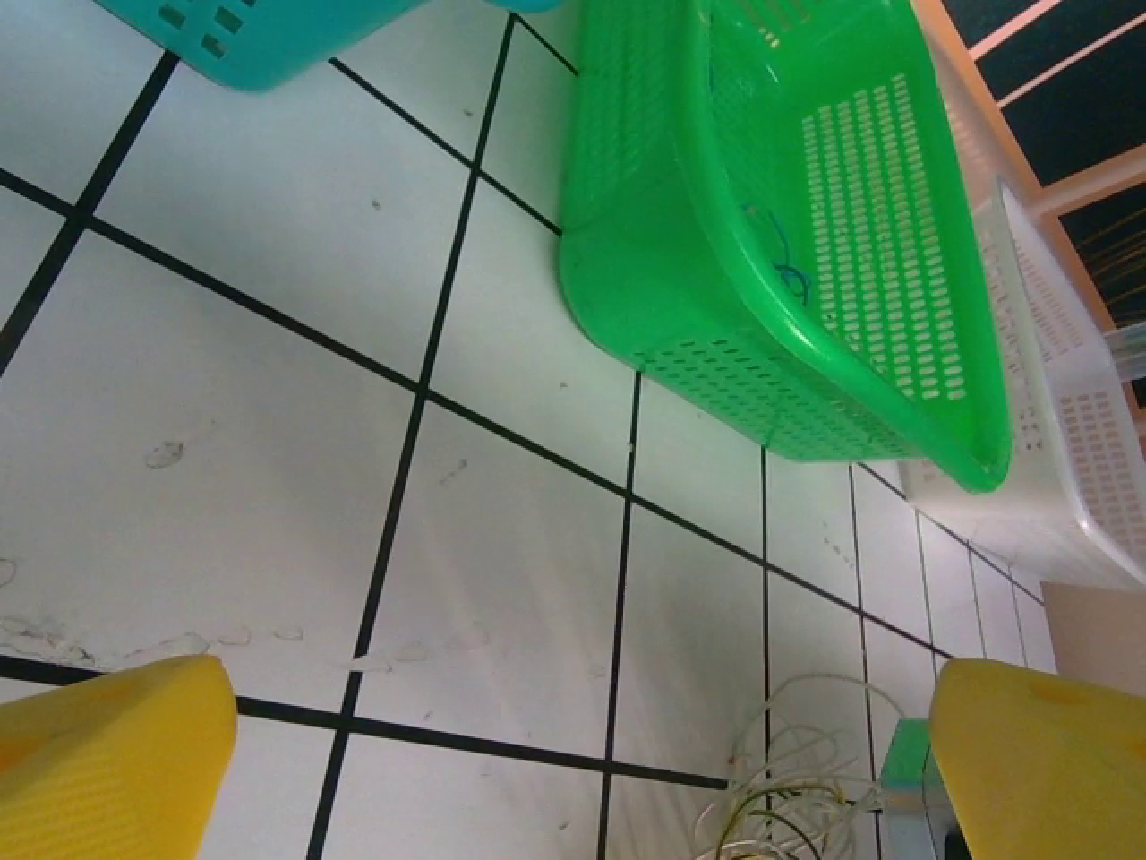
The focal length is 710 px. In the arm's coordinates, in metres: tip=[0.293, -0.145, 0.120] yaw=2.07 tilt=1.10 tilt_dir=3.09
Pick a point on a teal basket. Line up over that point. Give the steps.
Teal basket: at (244, 43)
Spot straight below the gripper: (239, 709)
Offset right in the image ≈ -0.040 m
Offset up in the image ≈ 0.158 m
Image right, in the arm's axes = (cos(yaw), sin(yaw)) = (cos(2.07), sin(2.07)) = (-0.479, 0.878)
Image up, in the arm's axes = (-sin(yaw), cos(yaw)) = (-0.878, -0.479)
Move = offset right × image right + offset up × image up = -0.040 × (-0.479, 0.878) + 0.158 × (-0.878, -0.479) = (-0.120, -0.111) m
Goal = tip + move = (0.293, -0.145) + (-0.120, -0.111) = (0.173, -0.256) m
Length of the move = √((-0.120)² + (-0.111)²) = 0.163 m
Lined up before the move (within 0.02 m)? 0.163 ≥ 0.02, so no
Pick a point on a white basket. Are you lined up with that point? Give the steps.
White basket: at (1064, 518)
Spot straight below the gripper: (239, 709)
Offset right in the image ≈ 0.406 m
Offset up in the image ≈ 0.108 m
Image right, in the arm's axes = (cos(yaw), sin(yaw)) = (cos(2.07), sin(2.07)) = (-0.479, 0.878)
Image up, in the arm's axes = (-sin(yaw), cos(yaw)) = (-0.878, -0.479)
Move = offset right × image right + offset up × image up = 0.406 × (-0.479, 0.878) + 0.108 × (-0.878, -0.479) = (-0.289, 0.305) m
Goal = tip + move = (0.293, -0.145) + (-0.289, 0.305) = (0.004, 0.160) m
Length of the move = √((-0.289)² + 0.305²) = 0.420 m
Lined up (within 0.02 m)? 0.420 ≥ 0.02, so no
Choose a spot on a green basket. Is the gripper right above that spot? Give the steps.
Green basket: at (817, 224)
Spot straight below the gripper: (239, 709)
Offset right in the image ≈ 0.302 m
Offset up in the image ≈ 0.298 m
Image right, in the arm's axes = (cos(yaw), sin(yaw)) = (cos(2.07), sin(2.07)) = (-0.479, 0.878)
Image up, in the arm's axes = (-sin(yaw), cos(yaw)) = (-0.878, -0.479)
Move = offset right × image right + offset up × image up = 0.302 × (-0.479, 0.878) + 0.298 × (-0.878, -0.479) = (-0.406, 0.122) m
Goal = tip + move = (0.293, -0.145) + (-0.406, 0.122) = (-0.113, -0.023) m
Length of the move = √((-0.406)² + 0.122²) = 0.424 m
Lined up (within 0.02 m)? 0.424 ≥ 0.02, so no
